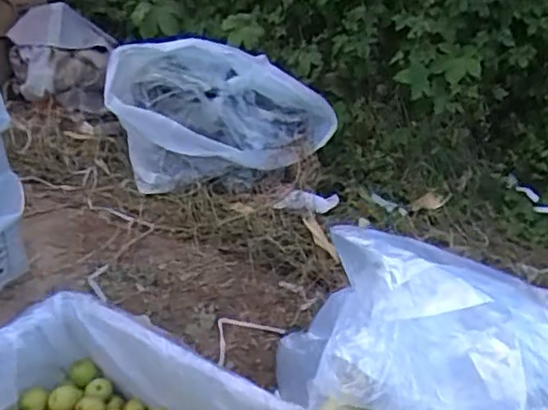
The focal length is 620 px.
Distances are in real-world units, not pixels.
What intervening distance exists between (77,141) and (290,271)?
2.322 feet

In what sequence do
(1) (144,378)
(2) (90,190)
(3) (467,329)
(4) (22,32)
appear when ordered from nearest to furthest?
(3) (467,329) < (1) (144,378) < (2) (90,190) < (4) (22,32)

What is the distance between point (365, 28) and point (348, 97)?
0.215 meters

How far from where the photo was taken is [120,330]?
2.770ft

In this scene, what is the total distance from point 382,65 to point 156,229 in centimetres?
81.7

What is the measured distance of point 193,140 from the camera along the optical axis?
5.110ft

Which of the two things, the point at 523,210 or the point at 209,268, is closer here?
the point at 209,268

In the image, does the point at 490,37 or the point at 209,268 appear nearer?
the point at 209,268

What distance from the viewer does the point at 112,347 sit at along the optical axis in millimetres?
859

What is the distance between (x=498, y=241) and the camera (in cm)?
161.6

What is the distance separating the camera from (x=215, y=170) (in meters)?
1.609

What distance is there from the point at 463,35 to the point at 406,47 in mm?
166

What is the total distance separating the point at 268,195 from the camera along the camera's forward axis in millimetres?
1501

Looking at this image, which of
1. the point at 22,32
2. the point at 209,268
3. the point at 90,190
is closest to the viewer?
the point at 209,268

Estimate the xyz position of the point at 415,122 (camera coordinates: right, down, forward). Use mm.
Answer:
(410, -241, 1795)

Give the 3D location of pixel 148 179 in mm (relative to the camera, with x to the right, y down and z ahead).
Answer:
(-320, -67, 1608)

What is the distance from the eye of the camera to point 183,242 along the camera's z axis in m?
1.475

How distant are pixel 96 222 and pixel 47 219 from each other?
112 millimetres

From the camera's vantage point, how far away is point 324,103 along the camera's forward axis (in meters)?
1.782

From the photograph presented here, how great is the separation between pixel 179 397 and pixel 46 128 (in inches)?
47.91

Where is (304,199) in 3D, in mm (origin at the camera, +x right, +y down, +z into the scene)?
(74, -13, 1505)

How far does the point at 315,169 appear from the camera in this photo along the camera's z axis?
1.486 meters
